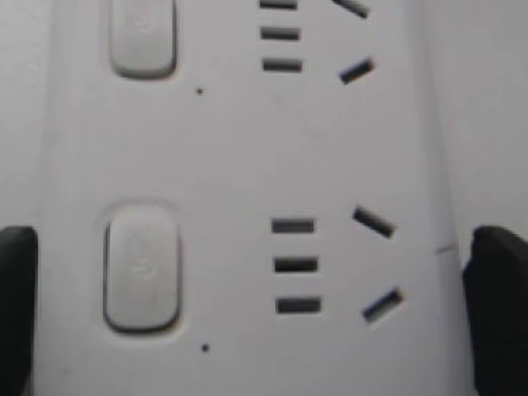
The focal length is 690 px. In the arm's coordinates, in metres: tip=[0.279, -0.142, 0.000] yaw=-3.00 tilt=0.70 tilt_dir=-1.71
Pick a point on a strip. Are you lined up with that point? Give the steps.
Strip: at (253, 97)
Spot straight below the gripper: (259, 305)
Error right in the image ≈ -0.004 m
Error up in the image ≈ 0.034 m
Image right, in the arm's axes = (cos(yaw), sin(yaw)) = (cos(-3.00), sin(-3.00)) = (-0.990, -0.141)
Image up, in the arm's axes = (-sin(yaw), cos(yaw)) = (0.141, -0.990)
Move = error right × image right + error up × image up = -0.004 × (-0.990, -0.141) + 0.034 × (0.141, -0.990) = (0.009, -0.033) m
Goal = tip + move = (0.279, -0.142) + (0.009, -0.033) = (0.288, -0.175) m
Length of the move = √(0.009² + (-0.033)²) = 0.034 m
Lined up (within 0.02 m)? 0.034 ≥ 0.02, so no
